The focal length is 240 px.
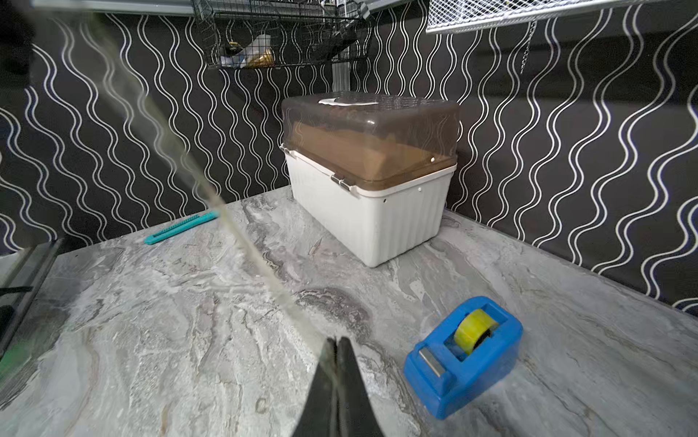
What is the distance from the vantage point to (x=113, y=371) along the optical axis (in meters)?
0.28

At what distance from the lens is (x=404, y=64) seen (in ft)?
1.93

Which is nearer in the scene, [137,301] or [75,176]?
[137,301]

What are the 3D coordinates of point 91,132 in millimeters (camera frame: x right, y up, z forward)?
(-501, 155, 492)

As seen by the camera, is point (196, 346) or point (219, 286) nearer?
point (196, 346)

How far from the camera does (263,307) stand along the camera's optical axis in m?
0.34

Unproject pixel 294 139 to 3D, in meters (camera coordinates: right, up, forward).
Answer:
(-0.088, 0.139, 0.490)

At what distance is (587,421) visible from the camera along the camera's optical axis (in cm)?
21.7

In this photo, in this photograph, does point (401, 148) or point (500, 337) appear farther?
point (401, 148)

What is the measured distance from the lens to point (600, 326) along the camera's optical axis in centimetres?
29.1

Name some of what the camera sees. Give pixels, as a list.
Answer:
- clear strip [264, 268]

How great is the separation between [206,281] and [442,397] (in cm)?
35.5

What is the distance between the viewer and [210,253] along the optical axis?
454 millimetres

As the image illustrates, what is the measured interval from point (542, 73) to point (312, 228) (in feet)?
1.51

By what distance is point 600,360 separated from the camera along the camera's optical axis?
10.20 inches

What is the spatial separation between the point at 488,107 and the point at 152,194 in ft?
2.49

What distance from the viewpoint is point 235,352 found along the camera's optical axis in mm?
287

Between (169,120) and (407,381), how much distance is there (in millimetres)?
657
